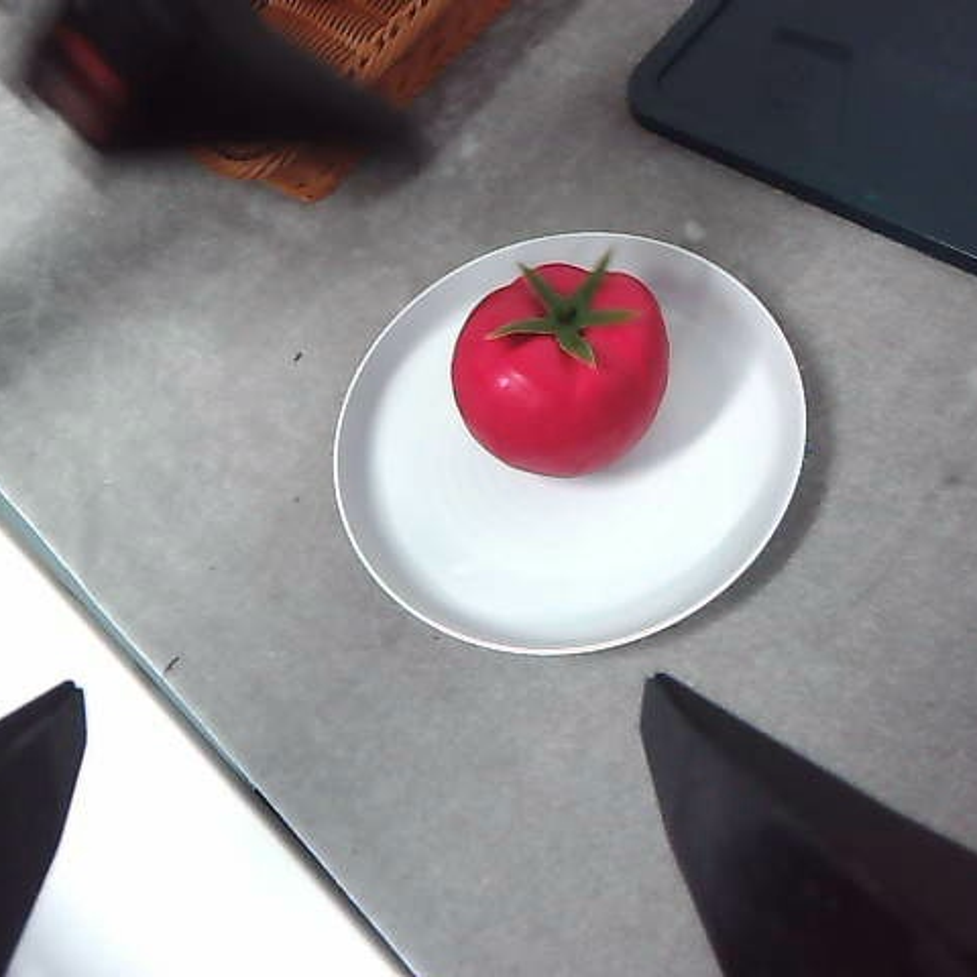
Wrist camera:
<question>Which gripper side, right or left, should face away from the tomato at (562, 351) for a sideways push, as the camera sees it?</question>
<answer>left</answer>
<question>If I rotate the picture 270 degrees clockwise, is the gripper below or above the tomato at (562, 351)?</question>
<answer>below</answer>
